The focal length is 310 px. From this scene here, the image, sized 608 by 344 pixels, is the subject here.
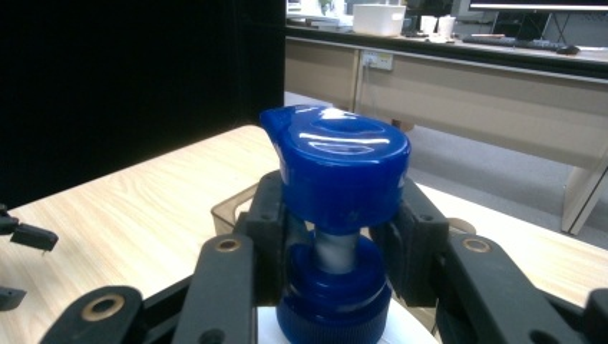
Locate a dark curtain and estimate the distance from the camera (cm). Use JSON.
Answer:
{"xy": [129, 86], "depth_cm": 122.9}

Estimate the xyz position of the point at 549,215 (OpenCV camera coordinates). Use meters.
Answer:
(1.206, 0.216, 1.514)

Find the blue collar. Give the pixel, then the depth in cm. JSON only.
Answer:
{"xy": [333, 308], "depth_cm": 7.8}

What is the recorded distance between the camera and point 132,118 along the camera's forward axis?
4.203 feet

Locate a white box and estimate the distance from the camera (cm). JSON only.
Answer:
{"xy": [379, 19], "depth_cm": 163.7}

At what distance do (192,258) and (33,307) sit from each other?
16.8 centimetres

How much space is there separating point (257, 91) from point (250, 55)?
0.181 metres

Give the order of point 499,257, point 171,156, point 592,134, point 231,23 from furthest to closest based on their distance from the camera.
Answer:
point 231,23 → point 592,134 → point 171,156 → point 499,257

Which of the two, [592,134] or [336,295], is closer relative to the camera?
[336,295]

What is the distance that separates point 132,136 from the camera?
130.7 cm

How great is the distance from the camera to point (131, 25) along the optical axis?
1.164 m

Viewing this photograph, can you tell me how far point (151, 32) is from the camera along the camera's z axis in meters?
1.234

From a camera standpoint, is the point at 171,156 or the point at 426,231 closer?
the point at 426,231

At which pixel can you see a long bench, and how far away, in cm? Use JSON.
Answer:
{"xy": [459, 79], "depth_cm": 141.8}

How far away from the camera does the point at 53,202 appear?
19.86 inches

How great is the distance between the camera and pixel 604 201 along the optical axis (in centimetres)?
160.8

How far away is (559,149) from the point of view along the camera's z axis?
4.221ft

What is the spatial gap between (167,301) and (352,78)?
1874 millimetres

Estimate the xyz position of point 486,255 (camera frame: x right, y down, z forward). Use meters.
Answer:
(0.039, 0.018, 0.066)

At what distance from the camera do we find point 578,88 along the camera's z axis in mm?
1168

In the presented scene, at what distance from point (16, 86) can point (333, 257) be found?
1.265m
